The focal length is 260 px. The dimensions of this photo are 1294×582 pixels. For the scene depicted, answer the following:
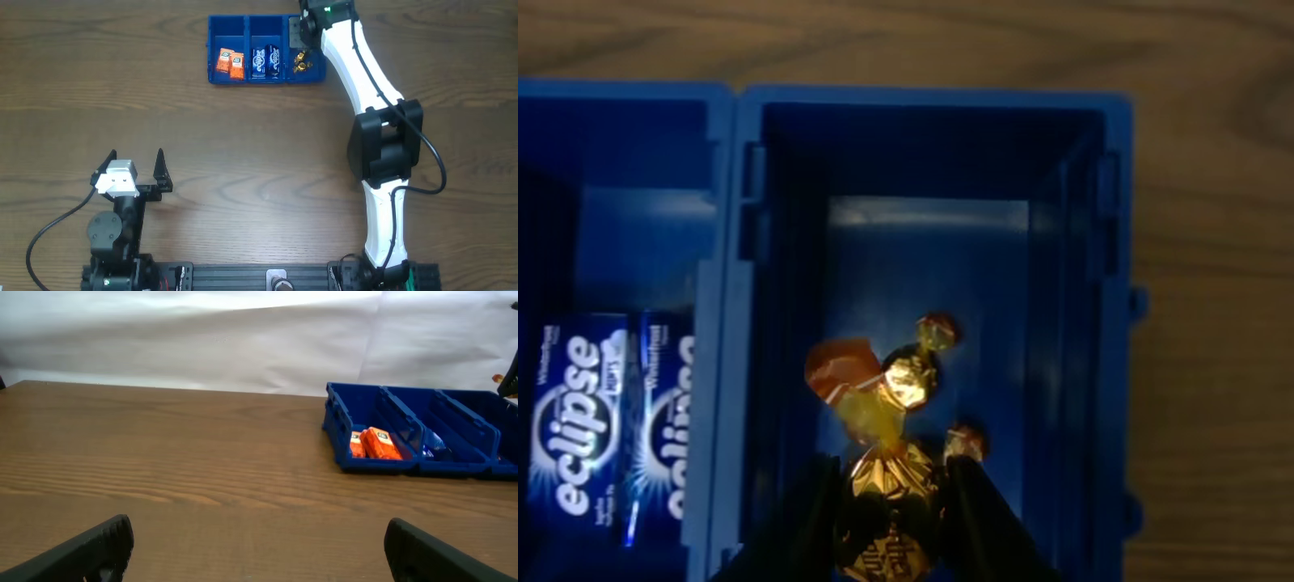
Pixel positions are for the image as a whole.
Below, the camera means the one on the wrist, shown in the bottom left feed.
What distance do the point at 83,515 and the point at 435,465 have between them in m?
0.451

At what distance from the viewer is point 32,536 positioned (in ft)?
0.889

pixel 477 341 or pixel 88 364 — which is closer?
pixel 477 341

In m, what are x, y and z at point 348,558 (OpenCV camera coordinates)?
(0.097, 0.124, 0.266)

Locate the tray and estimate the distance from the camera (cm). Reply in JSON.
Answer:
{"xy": [336, 429], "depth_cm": 40.7}

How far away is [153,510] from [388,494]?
0.983ft

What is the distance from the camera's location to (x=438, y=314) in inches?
19.58

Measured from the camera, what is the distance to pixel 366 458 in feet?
1.281

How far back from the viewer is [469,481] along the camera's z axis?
376 mm

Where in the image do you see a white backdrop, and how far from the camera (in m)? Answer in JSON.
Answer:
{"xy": [203, 340], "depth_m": 0.549}

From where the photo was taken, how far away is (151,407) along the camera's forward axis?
527mm

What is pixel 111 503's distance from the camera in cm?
31.3

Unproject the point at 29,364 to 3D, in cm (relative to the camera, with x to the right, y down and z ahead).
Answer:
(-51.9, -16.8, 60.3)

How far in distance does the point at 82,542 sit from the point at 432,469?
411 millimetres

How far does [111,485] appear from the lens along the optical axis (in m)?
0.339

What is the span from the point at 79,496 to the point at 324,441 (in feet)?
1.196

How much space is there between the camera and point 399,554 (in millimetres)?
81

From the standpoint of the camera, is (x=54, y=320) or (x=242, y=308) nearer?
(x=242, y=308)

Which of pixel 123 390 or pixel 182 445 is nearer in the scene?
pixel 182 445
